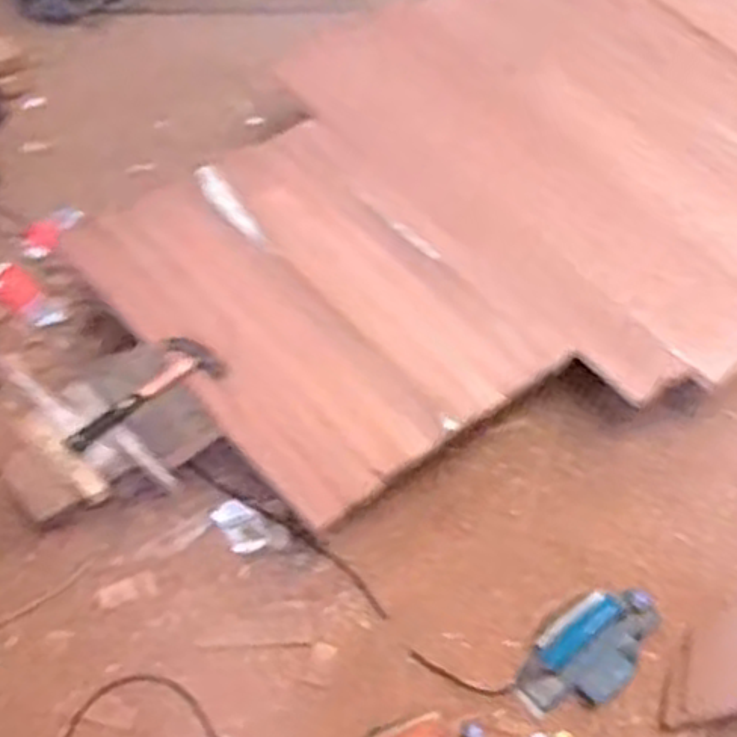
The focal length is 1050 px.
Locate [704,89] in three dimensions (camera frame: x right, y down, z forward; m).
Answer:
(0.822, -0.670, 2.636)

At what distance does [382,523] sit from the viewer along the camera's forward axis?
190.5cm

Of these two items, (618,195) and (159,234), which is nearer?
(159,234)

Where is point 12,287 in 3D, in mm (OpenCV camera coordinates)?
(-722, -157, 2215)

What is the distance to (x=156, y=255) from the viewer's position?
200.8cm

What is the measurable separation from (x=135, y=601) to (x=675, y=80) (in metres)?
1.82

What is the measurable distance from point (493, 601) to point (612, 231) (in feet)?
2.86

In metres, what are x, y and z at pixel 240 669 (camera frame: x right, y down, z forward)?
(-0.205, 0.486, 1.661)

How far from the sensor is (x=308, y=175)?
2.30m

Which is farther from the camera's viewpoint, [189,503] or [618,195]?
[618,195]

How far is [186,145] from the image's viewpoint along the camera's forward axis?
97.30 inches

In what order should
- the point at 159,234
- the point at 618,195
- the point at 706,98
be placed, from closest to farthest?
the point at 159,234 → the point at 618,195 → the point at 706,98

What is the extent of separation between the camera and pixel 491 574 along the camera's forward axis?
1834 mm

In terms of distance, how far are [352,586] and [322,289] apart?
60.4 centimetres

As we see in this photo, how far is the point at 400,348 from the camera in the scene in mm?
2008

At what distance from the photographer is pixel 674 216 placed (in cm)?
228.0

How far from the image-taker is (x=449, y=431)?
1787 millimetres

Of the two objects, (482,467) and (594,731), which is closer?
(594,731)

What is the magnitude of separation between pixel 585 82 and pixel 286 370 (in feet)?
3.94

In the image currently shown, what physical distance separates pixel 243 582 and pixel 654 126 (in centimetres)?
148.2

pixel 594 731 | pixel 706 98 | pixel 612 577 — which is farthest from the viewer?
pixel 706 98

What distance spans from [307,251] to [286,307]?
0.18m

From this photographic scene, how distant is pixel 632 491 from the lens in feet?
6.29
